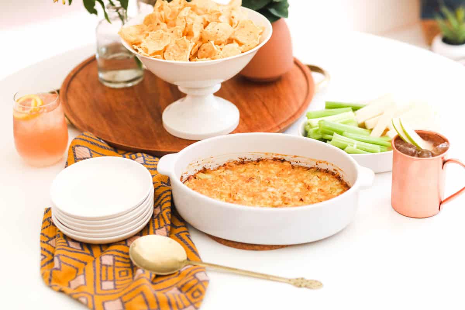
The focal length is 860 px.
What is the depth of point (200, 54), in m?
1.283
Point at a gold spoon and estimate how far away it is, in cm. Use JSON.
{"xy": [176, 260], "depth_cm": 108.8}
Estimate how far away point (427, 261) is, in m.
1.122
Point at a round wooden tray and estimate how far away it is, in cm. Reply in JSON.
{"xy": [155, 95], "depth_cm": 150.8}
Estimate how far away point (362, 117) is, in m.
1.335
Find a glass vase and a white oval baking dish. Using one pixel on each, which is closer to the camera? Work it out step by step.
Glass vase: pixel (115, 53), depth ≈ 155.8 cm
White oval baking dish: pixel (259, 216), depth ≈ 109.1 cm
Depths: 109.1 < 155.8
Closer: white oval baking dish
